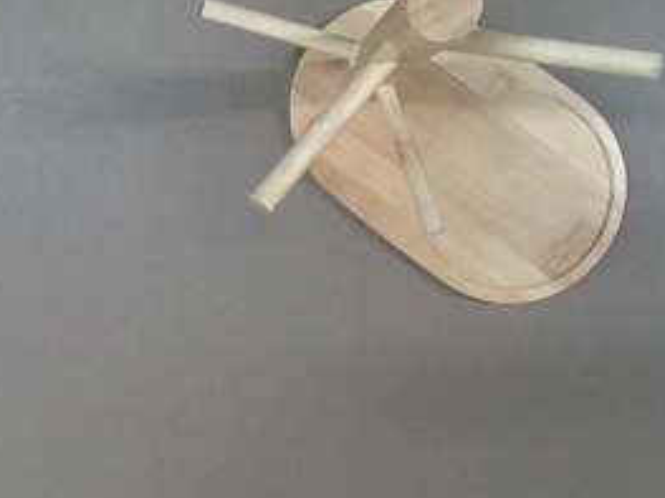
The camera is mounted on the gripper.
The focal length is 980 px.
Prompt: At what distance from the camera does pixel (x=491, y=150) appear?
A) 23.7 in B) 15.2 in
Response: A)

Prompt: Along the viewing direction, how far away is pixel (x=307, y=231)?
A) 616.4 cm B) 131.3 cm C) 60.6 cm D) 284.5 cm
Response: C)

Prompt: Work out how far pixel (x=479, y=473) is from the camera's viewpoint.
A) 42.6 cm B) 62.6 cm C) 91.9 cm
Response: B)

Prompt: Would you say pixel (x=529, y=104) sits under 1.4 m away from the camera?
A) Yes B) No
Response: A)

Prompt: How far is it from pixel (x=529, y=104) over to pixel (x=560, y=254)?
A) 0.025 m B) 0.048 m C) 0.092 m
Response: C)

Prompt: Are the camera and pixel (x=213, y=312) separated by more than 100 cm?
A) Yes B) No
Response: B)

